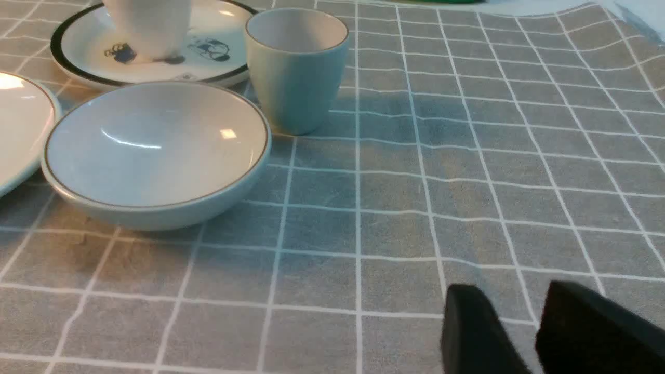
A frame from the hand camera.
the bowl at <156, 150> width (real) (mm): 126
